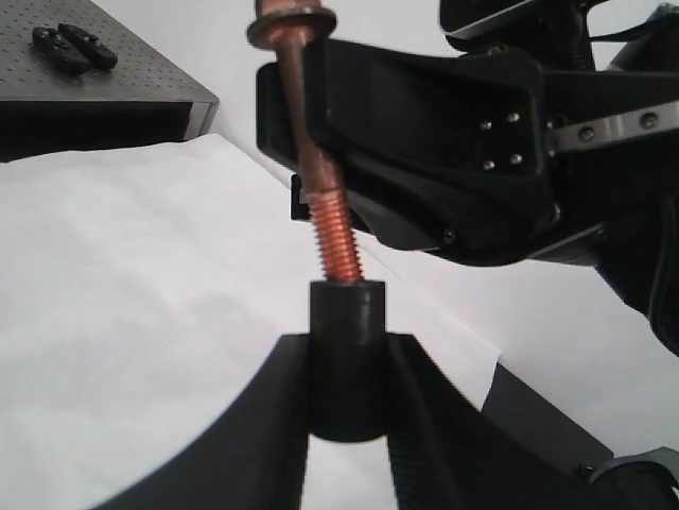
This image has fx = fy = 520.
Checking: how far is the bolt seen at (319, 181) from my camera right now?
11.5 cm
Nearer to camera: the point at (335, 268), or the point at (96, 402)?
The point at (335, 268)
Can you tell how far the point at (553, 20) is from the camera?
16.4 cm
